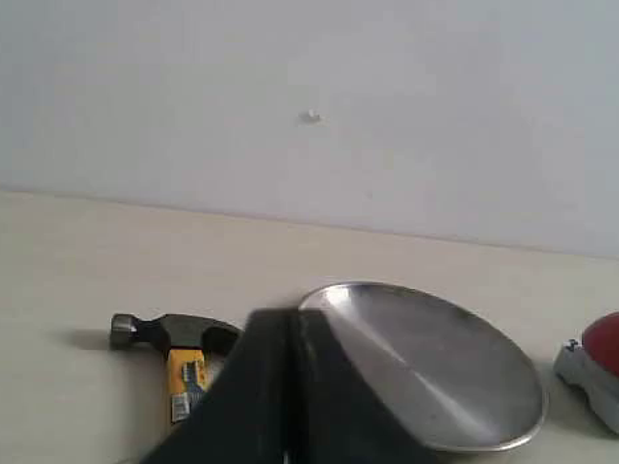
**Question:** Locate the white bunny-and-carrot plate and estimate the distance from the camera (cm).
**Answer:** The camera can't see the white bunny-and-carrot plate from here.

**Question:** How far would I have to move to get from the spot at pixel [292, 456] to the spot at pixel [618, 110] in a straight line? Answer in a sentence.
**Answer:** The straight-line distance between the spot at pixel [292, 456] and the spot at pixel [618, 110] is 73.8 cm.

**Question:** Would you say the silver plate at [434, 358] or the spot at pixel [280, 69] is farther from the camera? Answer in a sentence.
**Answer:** Seen from the camera, of the silver plate at [434, 358] and the spot at pixel [280, 69] the further one is the spot at pixel [280, 69].

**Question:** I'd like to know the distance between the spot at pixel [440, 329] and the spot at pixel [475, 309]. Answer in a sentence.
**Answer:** Measured in 3D, the distance from the spot at pixel [440, 329] to the spot at pixel [475, 309] is 6.9 cm.

